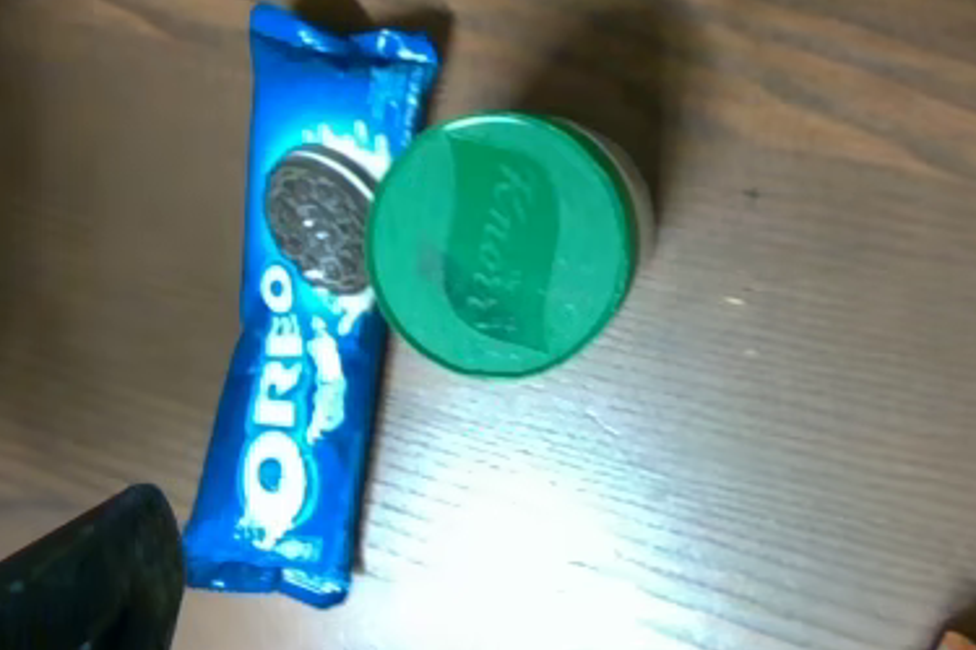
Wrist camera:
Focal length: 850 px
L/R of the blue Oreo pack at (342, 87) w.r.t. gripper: left
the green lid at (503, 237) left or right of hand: left
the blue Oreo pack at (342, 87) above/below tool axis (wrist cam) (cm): 0.4 up
